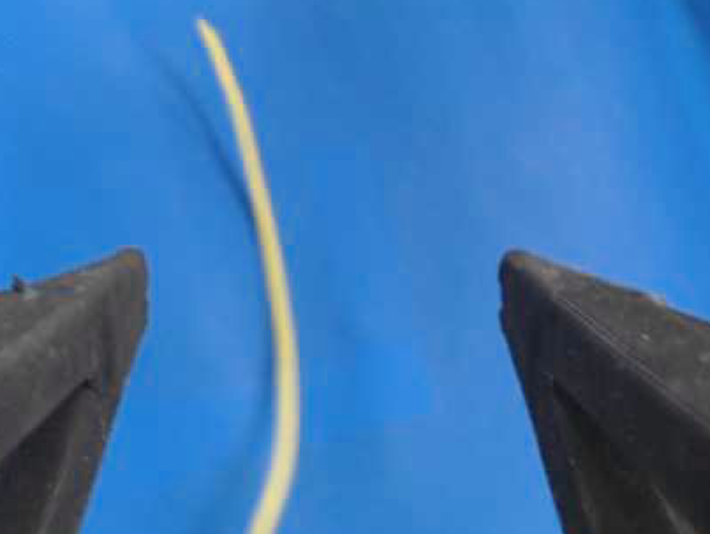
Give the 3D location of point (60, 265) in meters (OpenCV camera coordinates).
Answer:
(-0.067, 0.000, 0.252)

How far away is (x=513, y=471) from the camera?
0.281 m

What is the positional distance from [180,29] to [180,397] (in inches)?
3.46

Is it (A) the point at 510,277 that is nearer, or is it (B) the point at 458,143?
(A) the point at 510,277

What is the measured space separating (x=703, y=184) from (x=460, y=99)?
7.1 centimetres

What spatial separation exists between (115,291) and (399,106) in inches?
6.14

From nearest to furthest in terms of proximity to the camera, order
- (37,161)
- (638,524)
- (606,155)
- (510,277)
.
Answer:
(638,524)
(510,277)
(37,161)
(606,155)

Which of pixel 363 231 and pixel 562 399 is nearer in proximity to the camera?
pixel 562 399

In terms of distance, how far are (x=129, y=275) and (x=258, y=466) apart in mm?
125

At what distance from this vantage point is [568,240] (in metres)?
0.290

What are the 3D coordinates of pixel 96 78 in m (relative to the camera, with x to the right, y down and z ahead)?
(-0.061, -0.044, 0.260)

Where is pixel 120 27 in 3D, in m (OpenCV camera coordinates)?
(-0.056, -0.057, 0.263)

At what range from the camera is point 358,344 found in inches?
10.70

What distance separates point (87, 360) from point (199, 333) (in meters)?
0.134

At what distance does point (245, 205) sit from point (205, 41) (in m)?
0.041

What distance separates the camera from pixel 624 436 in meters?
0.106

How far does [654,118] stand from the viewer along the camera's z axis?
299 millimetres

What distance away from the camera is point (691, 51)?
302 millimetres

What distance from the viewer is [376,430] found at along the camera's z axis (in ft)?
0.888

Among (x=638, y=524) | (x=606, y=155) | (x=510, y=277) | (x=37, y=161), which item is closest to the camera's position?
(x=638, y=524)

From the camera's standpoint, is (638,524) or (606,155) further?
(606,155)

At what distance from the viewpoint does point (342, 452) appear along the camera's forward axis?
0.878 feet

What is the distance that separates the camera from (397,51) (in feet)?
0.925
